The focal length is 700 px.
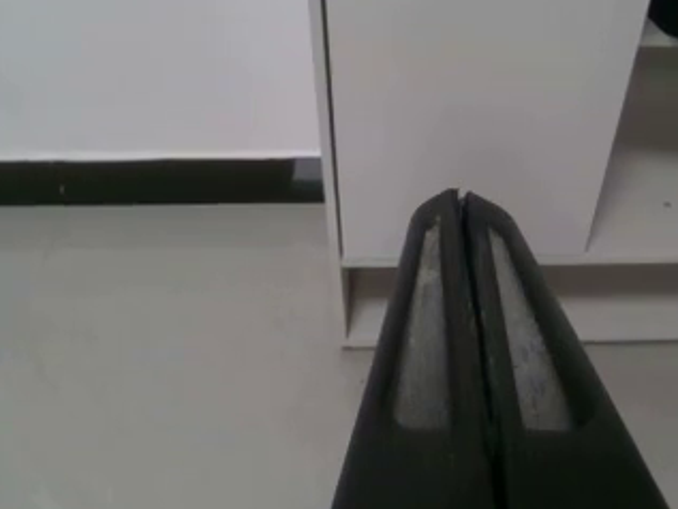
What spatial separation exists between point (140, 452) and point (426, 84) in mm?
442

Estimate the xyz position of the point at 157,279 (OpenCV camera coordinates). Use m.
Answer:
(-0.211, 0.028, 0.853)

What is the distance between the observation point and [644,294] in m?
0.769

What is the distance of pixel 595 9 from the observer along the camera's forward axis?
482mm

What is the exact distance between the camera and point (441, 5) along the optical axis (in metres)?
0.481

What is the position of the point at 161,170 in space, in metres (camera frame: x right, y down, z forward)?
(-0.220, -0.107, 0.905)

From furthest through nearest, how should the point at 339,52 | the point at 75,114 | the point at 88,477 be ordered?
the point at 75,114
the point at 88,477
the point at 339,52

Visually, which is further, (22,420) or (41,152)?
(41,152)

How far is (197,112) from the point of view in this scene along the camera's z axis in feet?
2.814

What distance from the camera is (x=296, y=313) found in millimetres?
803

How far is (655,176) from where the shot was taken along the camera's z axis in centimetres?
73.4

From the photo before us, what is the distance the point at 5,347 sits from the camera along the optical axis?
798 millimetres

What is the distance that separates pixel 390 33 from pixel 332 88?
0.061m

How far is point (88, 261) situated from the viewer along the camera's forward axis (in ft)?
2.892

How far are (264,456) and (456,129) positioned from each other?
359 mm

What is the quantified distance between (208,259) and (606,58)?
0.532 m

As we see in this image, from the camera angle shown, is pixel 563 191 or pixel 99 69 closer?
pixel 563 191

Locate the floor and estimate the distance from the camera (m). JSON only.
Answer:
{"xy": [43, 411], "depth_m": 0.735}
